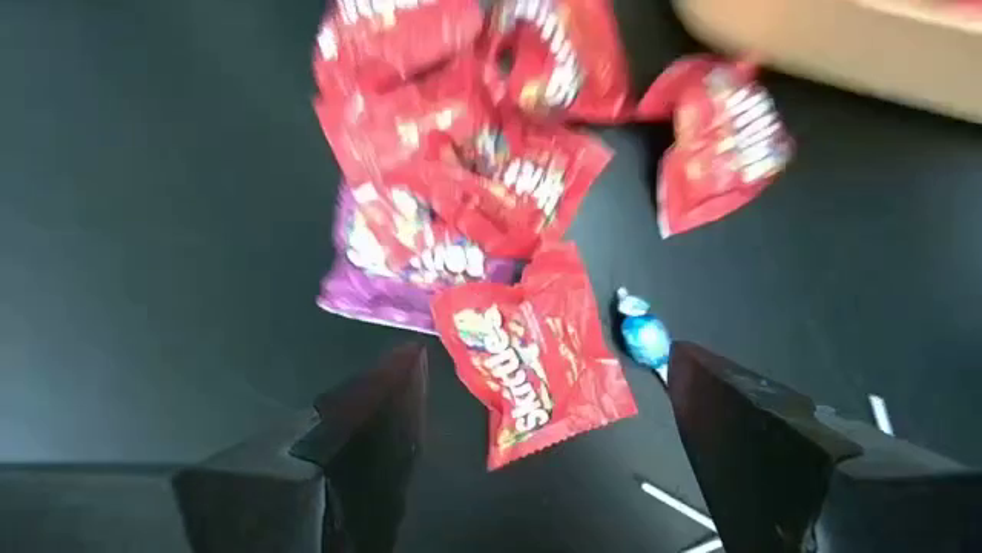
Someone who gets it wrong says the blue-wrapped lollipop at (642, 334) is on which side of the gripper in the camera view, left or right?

left

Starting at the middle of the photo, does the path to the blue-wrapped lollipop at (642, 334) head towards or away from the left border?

away from

